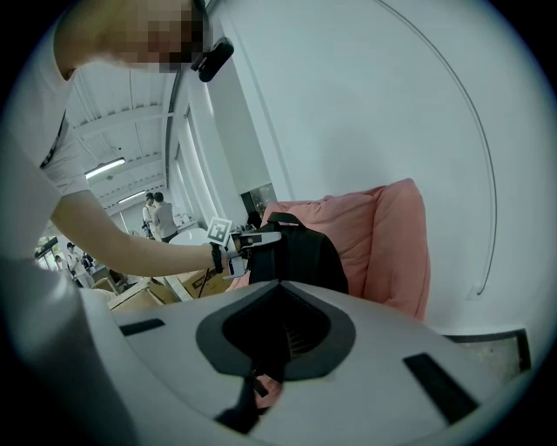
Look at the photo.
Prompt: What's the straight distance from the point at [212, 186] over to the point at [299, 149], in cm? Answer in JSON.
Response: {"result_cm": 105.9}

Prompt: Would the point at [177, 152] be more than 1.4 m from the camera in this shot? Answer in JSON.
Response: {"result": true}

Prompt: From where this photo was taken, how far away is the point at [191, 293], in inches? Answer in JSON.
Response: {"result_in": 33.3}

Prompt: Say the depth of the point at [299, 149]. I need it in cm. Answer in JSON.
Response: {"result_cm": 51.9}

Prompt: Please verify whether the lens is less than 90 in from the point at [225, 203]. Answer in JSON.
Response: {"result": true}

